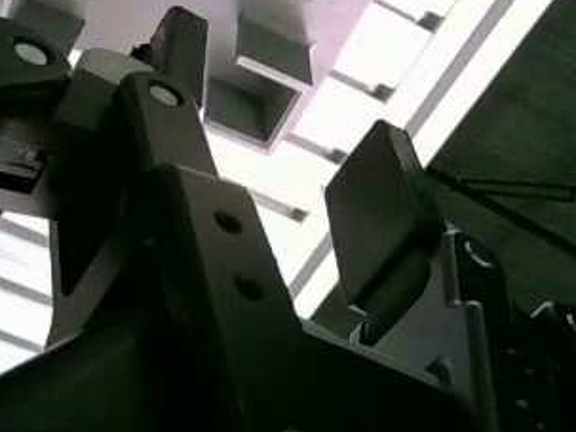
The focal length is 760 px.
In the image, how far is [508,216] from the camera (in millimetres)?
1202

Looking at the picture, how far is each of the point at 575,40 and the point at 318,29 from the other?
3.438 feet

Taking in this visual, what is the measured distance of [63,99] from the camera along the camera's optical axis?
10.8cm

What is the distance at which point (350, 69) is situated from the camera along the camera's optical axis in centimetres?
34.5

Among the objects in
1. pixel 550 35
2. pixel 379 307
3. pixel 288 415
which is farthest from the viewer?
pixel 550 35

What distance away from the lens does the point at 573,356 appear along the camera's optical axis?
0.118 m

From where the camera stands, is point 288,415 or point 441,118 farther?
point 441,118

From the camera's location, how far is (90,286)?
10.3 centimetres

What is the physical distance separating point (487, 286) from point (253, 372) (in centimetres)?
5.8

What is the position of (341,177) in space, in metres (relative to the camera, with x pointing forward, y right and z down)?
(0.165, 0.011, -0.008)

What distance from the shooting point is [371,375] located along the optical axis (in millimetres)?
93

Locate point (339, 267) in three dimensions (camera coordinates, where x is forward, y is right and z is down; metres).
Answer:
(0.152, 0.010, 0.010)

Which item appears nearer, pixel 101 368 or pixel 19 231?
pixel 101 368

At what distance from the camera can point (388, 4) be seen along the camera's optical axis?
1.074 feet

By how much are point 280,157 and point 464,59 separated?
0.098 meters

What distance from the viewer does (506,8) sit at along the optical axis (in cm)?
32.9

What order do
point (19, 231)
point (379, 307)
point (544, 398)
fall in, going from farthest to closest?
point (19, 231), point (379, 307), point (544, 398)

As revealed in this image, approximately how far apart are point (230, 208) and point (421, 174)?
0.220 ft

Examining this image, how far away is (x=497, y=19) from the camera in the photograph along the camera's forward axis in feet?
1.090

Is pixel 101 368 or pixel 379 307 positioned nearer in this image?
pixel 101 368

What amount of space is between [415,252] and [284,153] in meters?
0.240

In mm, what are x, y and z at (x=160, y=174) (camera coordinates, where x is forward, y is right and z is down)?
(96, -16, -5)

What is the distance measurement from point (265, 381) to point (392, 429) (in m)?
0.020
